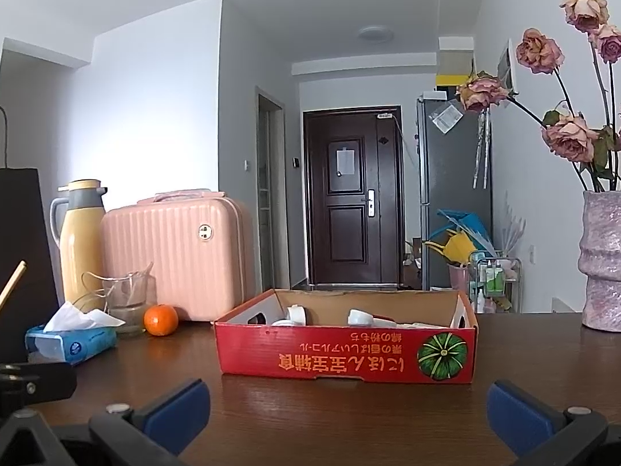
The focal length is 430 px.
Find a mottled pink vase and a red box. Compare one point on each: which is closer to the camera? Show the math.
Mottled pink vase: at (613, 242), depth ≈ 60.2 cm
Red box: at (331, 348), depth ≈ 50.3 cm
Compare the depths: 50.3 < 60.2
Closer: red box
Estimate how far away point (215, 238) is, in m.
0.73
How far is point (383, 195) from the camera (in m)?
4.92
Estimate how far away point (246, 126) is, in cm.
341.4
